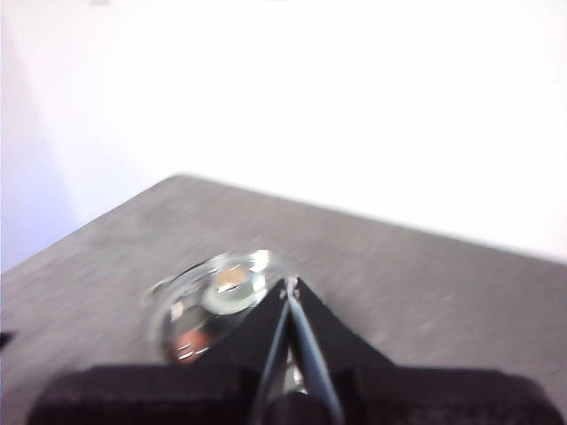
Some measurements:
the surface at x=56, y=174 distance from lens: 48.6 inches.
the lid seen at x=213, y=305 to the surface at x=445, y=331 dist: 14.6 inches.
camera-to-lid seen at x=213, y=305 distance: 22.4 inches.
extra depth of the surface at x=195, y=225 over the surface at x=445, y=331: 12.0 inches.
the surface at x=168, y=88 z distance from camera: 39.8 inches.
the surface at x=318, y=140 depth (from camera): 36.0 inches.
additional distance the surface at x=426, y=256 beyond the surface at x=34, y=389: 7.7 inches.
